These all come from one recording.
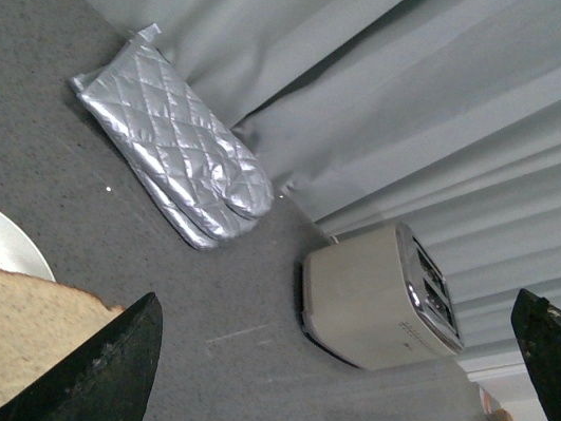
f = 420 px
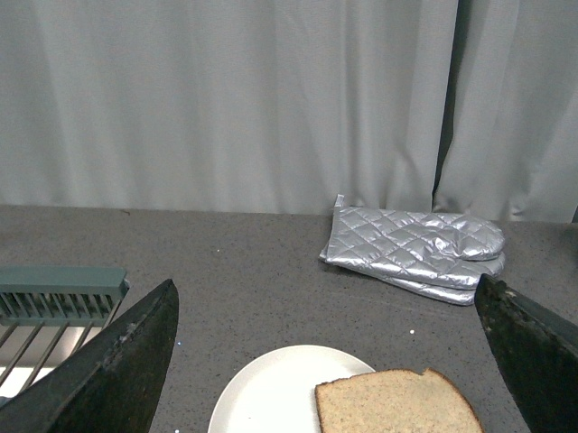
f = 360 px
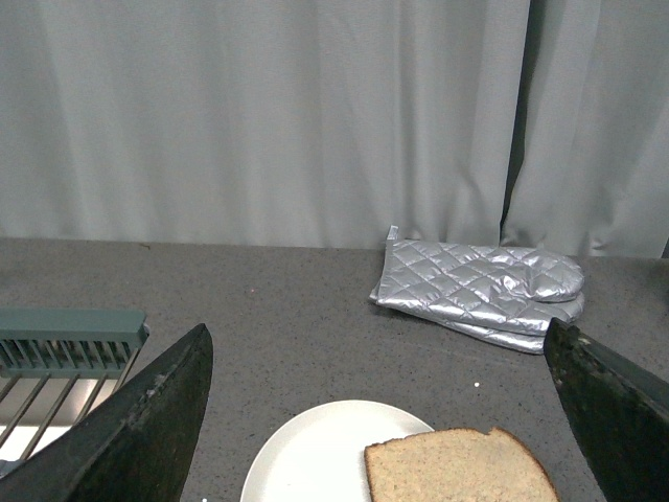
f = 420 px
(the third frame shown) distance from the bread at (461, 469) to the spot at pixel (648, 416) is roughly 294 millimeters
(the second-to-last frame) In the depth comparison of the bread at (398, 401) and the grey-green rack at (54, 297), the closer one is the bread.
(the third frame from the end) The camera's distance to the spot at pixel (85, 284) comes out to 349 millimeters.
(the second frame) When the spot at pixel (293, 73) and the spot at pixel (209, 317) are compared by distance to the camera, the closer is the spot at pixel (209, 317).
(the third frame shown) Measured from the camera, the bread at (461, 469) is 325 millimeters away.
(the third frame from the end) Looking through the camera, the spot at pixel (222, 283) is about 500 millimeters away.
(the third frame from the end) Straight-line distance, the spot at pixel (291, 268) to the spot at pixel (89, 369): 585 millimeters.
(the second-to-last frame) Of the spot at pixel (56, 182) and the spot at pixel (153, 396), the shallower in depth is the spot at pixel (153, 396).
